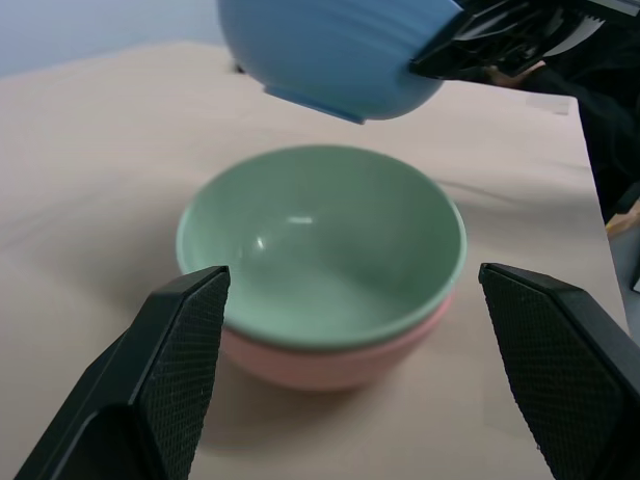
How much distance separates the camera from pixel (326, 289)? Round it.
0.24 meters
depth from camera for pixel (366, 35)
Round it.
0.20 meters
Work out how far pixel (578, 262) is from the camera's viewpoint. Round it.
0.30 meters
